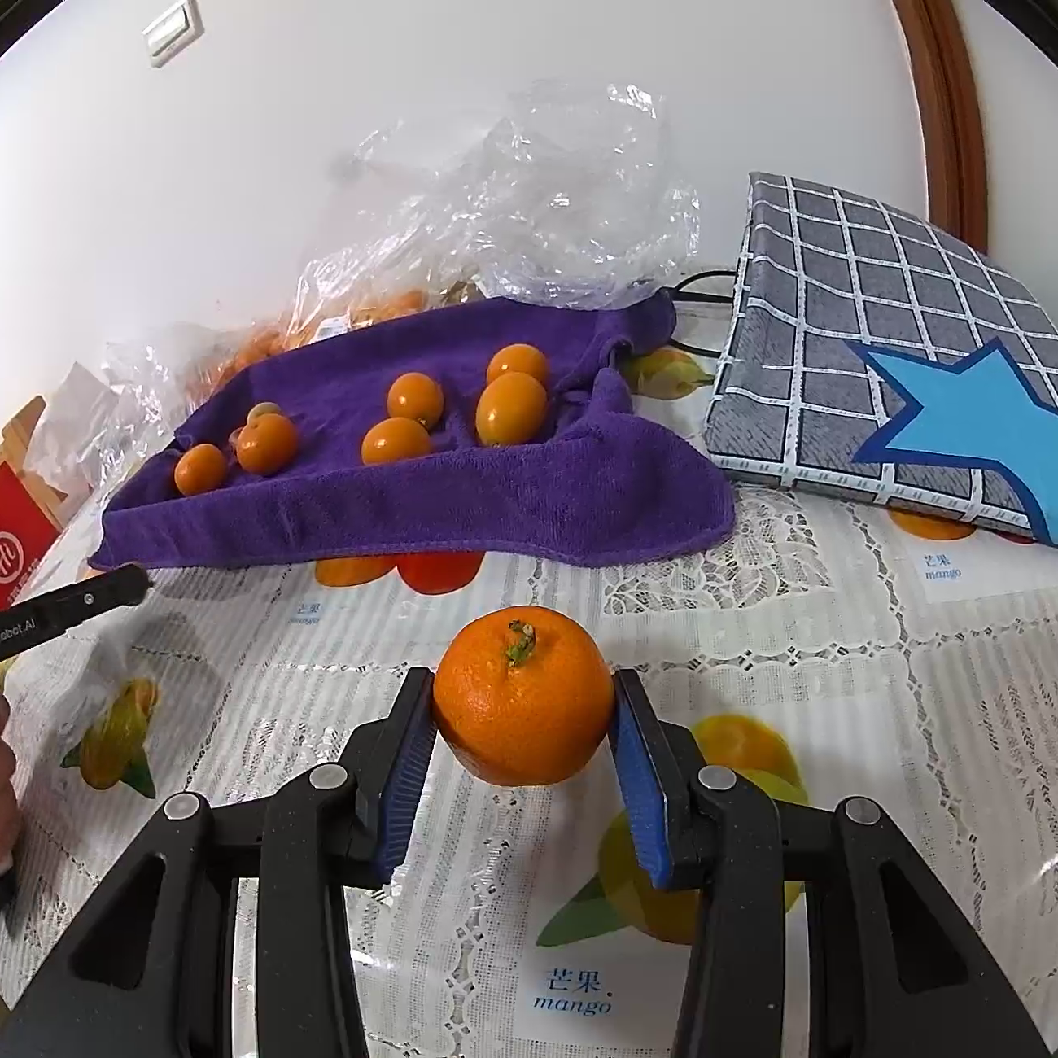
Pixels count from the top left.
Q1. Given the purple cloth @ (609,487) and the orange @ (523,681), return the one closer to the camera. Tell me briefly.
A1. Of the purple cloth @ (609,487) and the orange @ (523,681), nearest the camera position is the orange.

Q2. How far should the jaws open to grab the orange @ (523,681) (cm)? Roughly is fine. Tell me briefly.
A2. To fit around the orange @ (523,681), the fingers should spread 4 cm.

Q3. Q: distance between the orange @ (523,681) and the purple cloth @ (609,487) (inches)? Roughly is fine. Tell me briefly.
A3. The Euclidean distance from the orange @ (523,681) to the purple cloth @ (609,487) measures 3 in.

